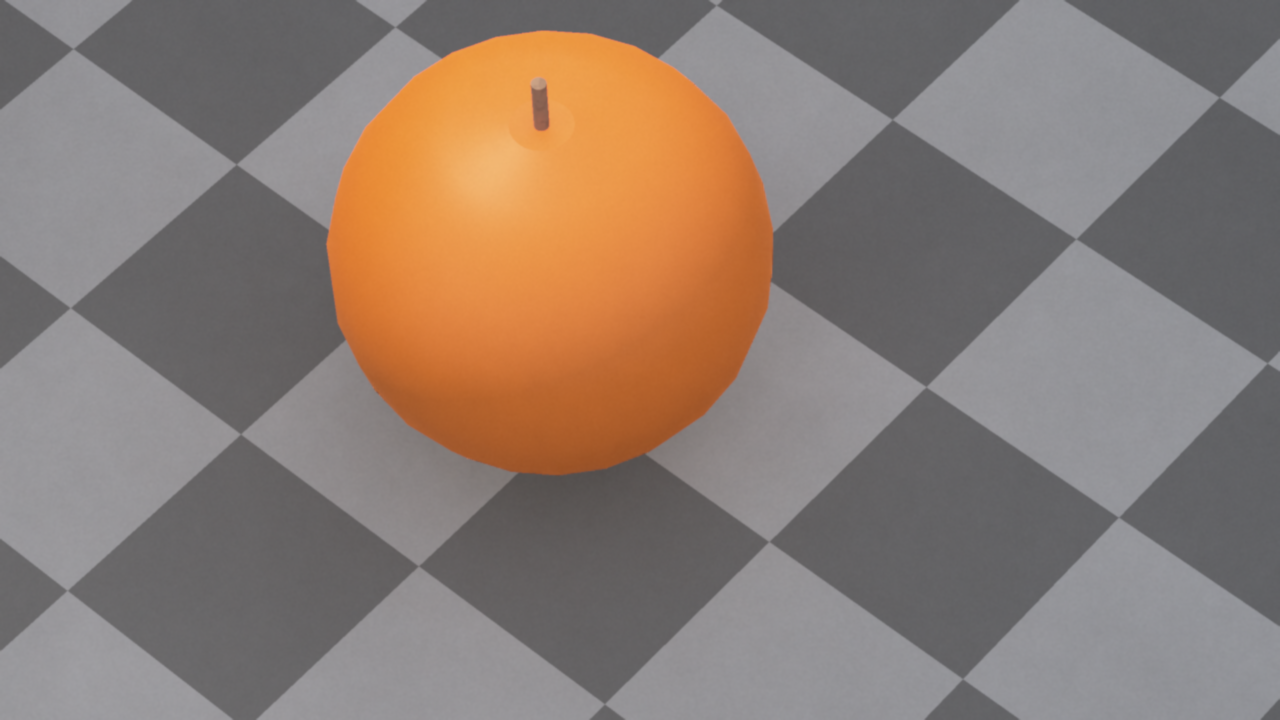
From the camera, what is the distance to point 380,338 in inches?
27.67

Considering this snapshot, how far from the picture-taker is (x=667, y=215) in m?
0.693

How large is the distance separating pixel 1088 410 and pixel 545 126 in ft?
0.360

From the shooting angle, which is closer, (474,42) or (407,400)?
(407,400)

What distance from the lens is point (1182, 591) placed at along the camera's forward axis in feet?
2.364

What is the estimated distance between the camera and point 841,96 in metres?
0.782

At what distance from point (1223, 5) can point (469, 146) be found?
164 mm

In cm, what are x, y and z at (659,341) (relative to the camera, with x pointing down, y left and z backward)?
(-0.3, -0.3, -69.4)

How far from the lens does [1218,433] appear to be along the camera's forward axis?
0.738m

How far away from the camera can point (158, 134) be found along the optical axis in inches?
30.75

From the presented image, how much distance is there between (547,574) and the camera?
2.381ft

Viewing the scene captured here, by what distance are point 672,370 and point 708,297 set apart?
0.013 m

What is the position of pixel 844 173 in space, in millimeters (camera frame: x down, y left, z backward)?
(-32, -35, -772)

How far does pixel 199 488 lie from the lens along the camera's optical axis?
29.03 inches

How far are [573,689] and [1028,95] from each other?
14.3 cm

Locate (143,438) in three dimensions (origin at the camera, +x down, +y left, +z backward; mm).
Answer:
(13, 82, -743)

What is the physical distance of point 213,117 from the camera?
783mm

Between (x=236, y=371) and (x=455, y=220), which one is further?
(x=236, y=371)

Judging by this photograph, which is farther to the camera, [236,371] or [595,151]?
[236,371]

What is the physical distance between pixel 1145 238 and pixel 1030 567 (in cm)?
7.0
